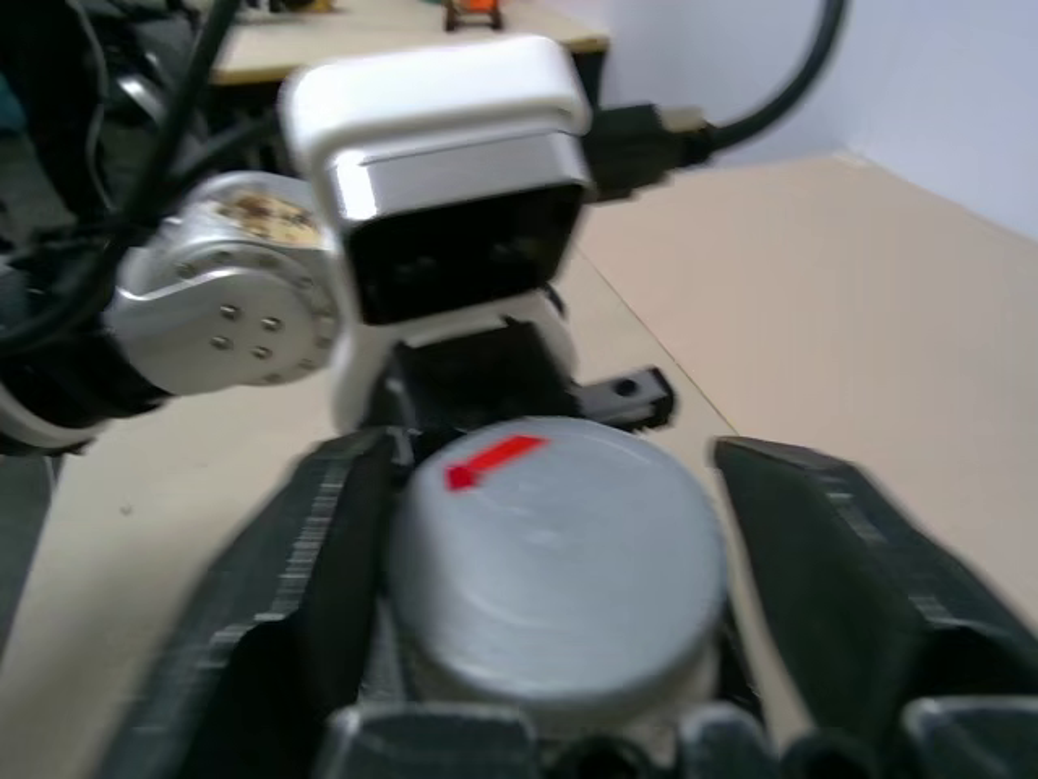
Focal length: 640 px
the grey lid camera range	0.08 metres
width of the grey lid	0.05 metres
